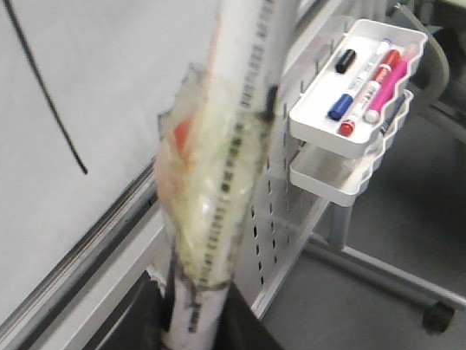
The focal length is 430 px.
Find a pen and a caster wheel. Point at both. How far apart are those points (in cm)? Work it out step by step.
Pen: pixel (384, 73), depth: about 49.6 cm
Caster wheel: pixel (435, 317), depth: about 96.8 cm
Gap across the image: about 53.3 cm
Depth gap = 96.8 - 49.6 = 47.2 cm
Straight-line distance = sqrt(gap across the image^2 + depth gap^2) = sqrt(53.3^2 + 47.2^2) = 71.2 cm
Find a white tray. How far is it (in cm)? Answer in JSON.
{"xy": [303, 119], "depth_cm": 46.7}
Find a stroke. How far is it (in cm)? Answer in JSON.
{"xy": [45, 91], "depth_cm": 18.7}
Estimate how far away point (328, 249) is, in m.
1.073
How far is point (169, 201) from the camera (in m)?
0.083
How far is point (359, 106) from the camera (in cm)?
47.2
